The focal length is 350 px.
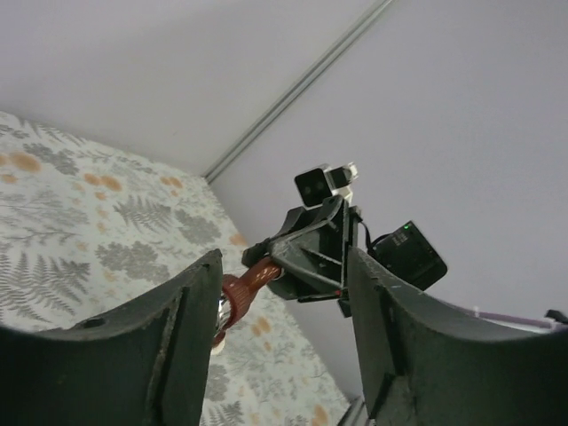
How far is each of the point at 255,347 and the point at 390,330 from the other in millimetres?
610

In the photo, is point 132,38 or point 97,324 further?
point 132,38

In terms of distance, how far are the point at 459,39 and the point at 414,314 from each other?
94.2 centimetres

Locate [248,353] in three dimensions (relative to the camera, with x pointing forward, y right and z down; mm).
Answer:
(624, -73, 251)

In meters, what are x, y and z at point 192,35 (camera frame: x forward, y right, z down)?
(0.660, -0.186, -0.342)

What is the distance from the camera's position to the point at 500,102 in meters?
0.773

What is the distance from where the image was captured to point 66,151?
609 millimetres

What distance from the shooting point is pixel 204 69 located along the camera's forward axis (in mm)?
742

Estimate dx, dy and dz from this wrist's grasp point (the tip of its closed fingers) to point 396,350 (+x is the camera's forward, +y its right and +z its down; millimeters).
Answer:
(-65, 28, 14)

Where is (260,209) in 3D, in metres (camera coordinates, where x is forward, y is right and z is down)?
(0.984, -0.081, -0.012)

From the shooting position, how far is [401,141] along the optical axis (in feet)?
2.794

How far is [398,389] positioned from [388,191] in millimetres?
805

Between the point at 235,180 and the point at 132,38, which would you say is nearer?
the point at 132,38

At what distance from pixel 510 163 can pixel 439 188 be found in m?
0.153

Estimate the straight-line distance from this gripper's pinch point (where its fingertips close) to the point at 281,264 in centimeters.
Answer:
12.5

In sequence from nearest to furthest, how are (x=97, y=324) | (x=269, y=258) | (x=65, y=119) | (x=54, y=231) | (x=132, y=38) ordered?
(x=97, y=324) < (x=269, y=258) < (x=54, y=231) < (x=132, y=38) < (x=65, y=119)

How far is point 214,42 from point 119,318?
2.409 feet

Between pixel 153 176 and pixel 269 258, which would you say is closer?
pixel 269 258

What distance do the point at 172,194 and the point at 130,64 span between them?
288 mm

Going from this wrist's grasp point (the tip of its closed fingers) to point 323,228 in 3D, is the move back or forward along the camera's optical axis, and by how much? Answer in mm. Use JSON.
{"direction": "forward", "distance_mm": 176}

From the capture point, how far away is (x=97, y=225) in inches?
21.50

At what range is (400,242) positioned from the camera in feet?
1.250

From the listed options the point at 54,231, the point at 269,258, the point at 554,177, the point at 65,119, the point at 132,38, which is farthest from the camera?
the point at 554,177

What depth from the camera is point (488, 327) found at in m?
0.070

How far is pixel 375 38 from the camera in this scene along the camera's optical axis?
905mm

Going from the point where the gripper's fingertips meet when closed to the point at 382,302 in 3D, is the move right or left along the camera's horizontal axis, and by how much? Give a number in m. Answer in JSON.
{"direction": "right", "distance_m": 0.028}

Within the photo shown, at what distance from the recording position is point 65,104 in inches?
24.20
